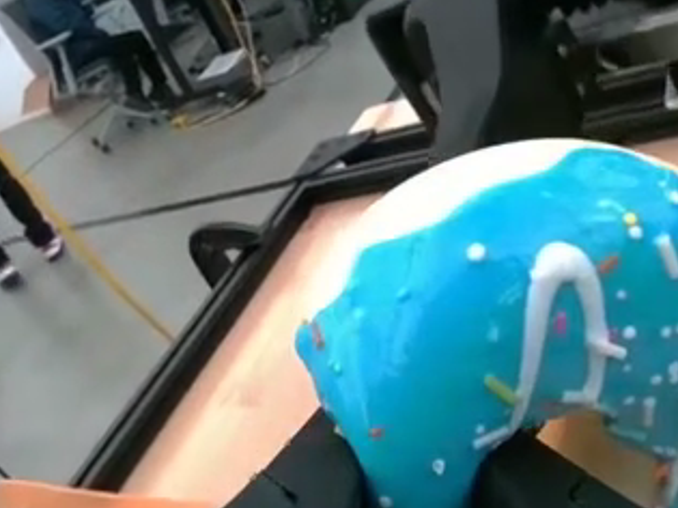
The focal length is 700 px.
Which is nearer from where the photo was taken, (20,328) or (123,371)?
(123,371)

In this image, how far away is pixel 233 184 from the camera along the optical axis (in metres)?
3.34

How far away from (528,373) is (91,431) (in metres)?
2.27

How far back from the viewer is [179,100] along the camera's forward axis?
4761mm

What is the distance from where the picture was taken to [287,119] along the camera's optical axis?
3.73 m

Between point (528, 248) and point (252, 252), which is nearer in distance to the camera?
point (528, 248)

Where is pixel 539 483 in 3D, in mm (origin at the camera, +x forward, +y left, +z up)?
(72, -21, -24)

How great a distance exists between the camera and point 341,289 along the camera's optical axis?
7.9 cm

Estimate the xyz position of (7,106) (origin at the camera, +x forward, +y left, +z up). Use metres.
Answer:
(5.955, 2.826, 1.253)

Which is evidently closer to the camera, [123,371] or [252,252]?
[252,252]

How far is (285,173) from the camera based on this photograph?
3.16m

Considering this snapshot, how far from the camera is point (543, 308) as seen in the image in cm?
7.3

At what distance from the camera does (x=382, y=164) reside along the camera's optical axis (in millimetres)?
560

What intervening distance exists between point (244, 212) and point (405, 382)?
3009 millimetres

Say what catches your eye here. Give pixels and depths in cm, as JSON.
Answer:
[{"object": "donut", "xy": [582, 369], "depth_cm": 7.5}]

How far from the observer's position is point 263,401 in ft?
1.33

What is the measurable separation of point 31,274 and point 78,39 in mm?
1953

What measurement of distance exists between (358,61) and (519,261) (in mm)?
4100
